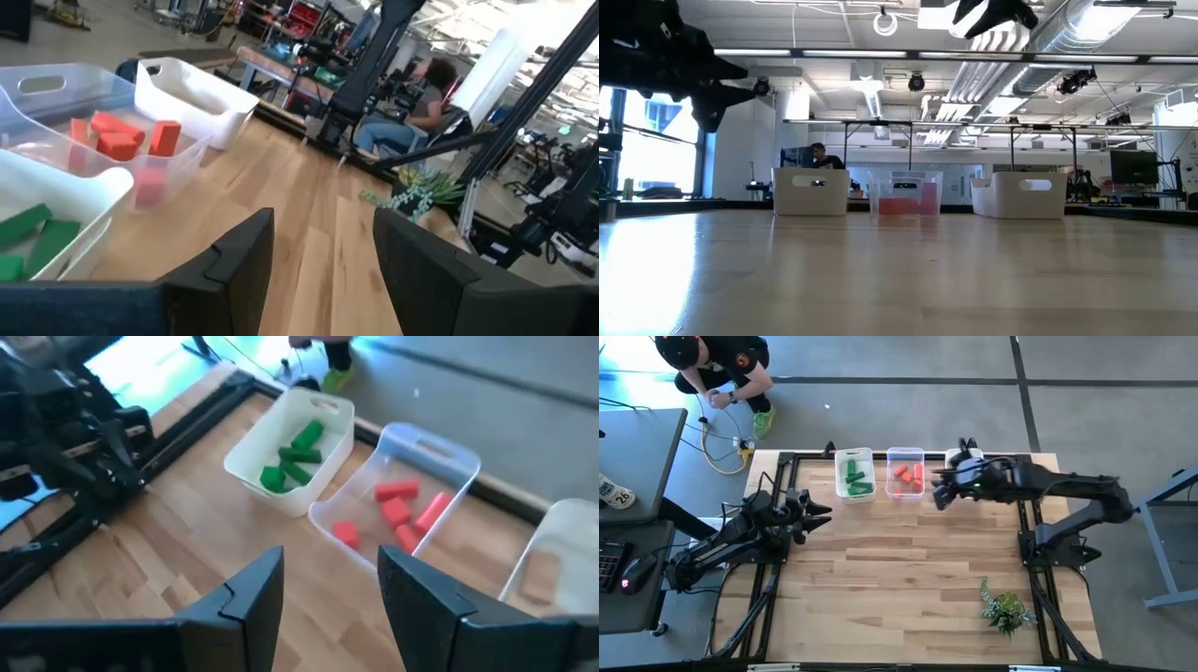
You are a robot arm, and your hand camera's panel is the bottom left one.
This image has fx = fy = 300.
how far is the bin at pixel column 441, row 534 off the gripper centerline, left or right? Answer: That's 17.7 cm to the right.
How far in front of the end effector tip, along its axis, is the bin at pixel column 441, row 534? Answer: Around 28.1 cm to go.
